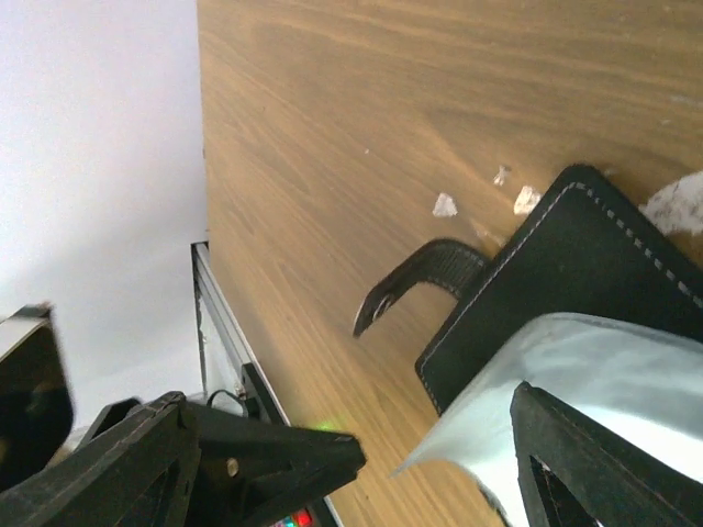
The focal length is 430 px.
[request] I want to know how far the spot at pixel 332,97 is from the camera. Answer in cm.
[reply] 20.3 centimetres
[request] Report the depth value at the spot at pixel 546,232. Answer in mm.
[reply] 112 millimetres
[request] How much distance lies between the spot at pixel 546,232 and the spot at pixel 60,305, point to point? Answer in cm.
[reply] 55.4 centimetres
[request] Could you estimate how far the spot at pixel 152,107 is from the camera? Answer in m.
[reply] 0.437 metres
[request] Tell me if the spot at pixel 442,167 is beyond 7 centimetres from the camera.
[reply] yes
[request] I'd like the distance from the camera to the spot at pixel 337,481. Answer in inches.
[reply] 6.2 inches
